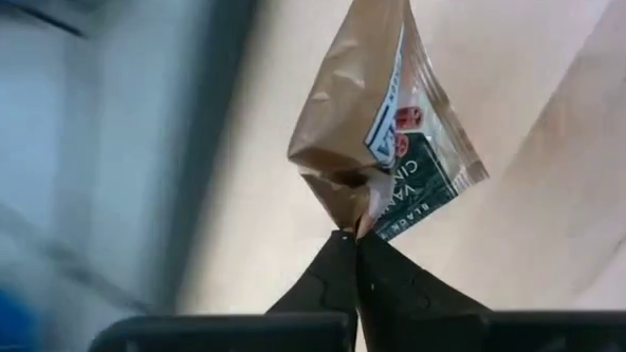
[request] Given pixel (x=177, y=239) and pixel (x=471, y=118), return the one farther from the camera. Tell me briefly.
[reply] Pixel (x=177, y=239), by depth.
[request] Which object has the greater depth, pixel (x=310, y=35) or pixel (x=173, y=123)? Tell me briefly.
[reply] Probably pixel (x=173, y=123).
[request] What depth would a depth sensor at the camera report for pixel (x=489, y=178)? Roughly is fine. Tell me briefly.
[reply] It's about 122 mm away.
[request] Is the gap between the camera and pixel (x=463, y=96) smaller than 69 mm? Write 1 for yes and 0 for no.
[reply] 0
